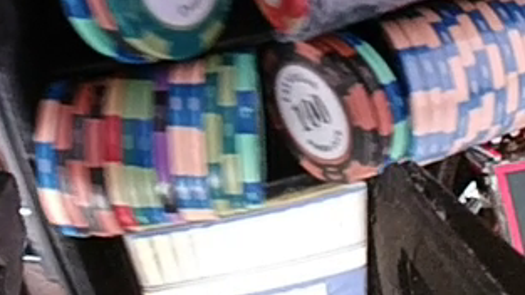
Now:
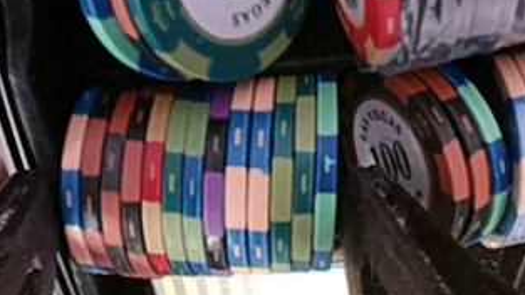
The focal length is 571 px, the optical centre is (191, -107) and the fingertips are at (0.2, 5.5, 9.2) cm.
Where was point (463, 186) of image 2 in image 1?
[370, 119]
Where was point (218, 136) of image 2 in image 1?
[161, 104]
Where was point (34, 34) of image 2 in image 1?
[18, 39]
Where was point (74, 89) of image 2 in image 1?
[43, 84]
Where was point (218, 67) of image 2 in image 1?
[176, 48]
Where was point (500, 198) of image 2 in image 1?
[401, 126]
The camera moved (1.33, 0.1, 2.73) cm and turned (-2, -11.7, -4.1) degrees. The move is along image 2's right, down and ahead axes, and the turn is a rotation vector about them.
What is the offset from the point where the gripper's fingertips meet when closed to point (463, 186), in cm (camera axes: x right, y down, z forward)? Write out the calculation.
In image 1: (370, 119)
Lens distortion: too large to triangulate
Estimated depth: about 7.7 cm
Right of the camera: about 4.4 cm
Down from the camera: about 4.7 cm
Offset = (right, down, depth) - fingertips = (4.4, 4.7, 7.7) - (0.2, 5.5, 9.2) = (4.2, -0.8, -1.5) cm
Between the fingers? maybe
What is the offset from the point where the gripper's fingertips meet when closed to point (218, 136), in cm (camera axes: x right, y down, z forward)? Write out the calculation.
In image 1: (161, 104)
Lens distortion: significant, but it mostly cancels in the depth
Corrected for the turn = (161, 104) rotated by (2, 11.7, 4.1) degrees = (264, 85)
Shift in y = 85 - 136 = -51 px
Pixels from centre = 85 - (-107) = 192 px
Depth = (focal length * move down - pixels from centre * move ahead) / shift = (571 * 0.1 - 192 * 2.73) / (-51) = (57.1 - 524.16) / (-51) = -467.06 / (-51) = 9.2 cm
Right of the camera: about 0.5 cm
Down from the camera: about 4.2 cm
Offset = (right, down, depth) - fingertips = (0.5, 4.2, 9.2) - (0.2, 5.5, 9.2) = (0.3, -1.3, 0.0) cm
Between the fingers? maybe
